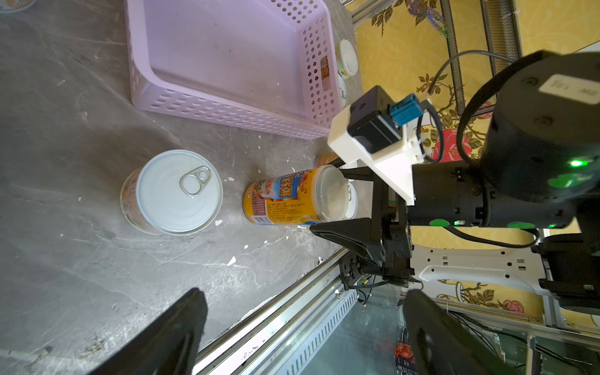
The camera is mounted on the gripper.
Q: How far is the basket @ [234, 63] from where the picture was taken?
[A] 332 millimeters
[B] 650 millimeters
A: [A]
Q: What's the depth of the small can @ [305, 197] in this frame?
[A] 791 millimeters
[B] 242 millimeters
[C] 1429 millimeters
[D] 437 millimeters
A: [B]
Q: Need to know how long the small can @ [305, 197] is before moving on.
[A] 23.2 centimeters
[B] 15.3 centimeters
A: [B]
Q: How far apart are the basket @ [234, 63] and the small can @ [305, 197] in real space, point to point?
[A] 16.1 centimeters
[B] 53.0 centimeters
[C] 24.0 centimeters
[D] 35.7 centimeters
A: [C]
